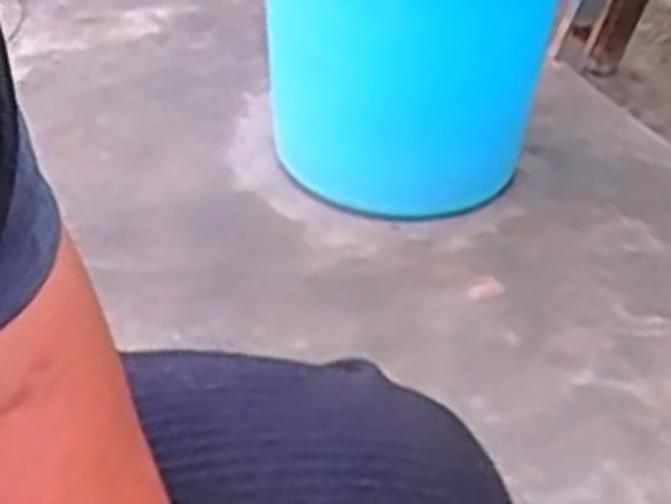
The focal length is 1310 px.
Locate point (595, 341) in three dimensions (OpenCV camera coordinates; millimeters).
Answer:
(237, 81, 1200)

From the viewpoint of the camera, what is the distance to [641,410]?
1.123 m

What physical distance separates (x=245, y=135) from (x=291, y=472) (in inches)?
46.95

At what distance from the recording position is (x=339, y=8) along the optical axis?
124.2 cm

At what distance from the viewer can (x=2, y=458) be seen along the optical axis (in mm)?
279

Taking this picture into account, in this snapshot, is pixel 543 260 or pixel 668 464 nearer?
pixel 668 464

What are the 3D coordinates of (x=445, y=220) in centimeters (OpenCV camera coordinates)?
(11.4, -3.3, 136.1)

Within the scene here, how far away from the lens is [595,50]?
1.850m

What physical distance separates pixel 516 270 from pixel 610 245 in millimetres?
109

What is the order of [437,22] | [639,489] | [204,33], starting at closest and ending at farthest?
[639,489] → [437,22] → [204,33]

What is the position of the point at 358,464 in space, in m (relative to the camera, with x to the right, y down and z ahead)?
(0.006, 0.058, 0.366)

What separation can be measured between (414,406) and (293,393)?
0.039 metres

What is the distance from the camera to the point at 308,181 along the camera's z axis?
1.407 metres

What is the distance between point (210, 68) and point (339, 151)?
363mm

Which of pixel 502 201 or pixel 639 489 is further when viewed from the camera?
pixel 502 201

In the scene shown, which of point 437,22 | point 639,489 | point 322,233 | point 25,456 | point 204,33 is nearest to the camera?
point 25,456

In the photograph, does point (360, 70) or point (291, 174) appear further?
point (291, 174)

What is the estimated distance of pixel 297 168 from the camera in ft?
4.731

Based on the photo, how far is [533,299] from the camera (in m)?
1.248

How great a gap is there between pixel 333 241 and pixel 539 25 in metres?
0.322

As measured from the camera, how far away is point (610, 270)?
4.264ft

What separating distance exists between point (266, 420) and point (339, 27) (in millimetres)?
917

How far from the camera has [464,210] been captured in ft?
4.598
